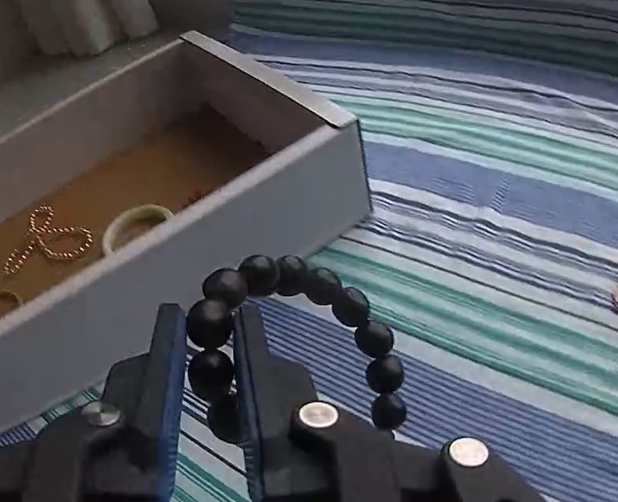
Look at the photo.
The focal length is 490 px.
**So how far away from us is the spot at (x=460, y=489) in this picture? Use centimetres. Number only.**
7.0

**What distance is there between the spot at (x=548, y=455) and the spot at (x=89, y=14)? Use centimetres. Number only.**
97.4

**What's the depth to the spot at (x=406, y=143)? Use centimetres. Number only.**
49.1

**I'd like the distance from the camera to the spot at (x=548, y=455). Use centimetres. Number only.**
26.8

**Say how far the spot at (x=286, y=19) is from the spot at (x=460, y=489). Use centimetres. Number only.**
74.7

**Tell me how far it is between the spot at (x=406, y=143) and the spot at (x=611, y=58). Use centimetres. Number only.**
28.7

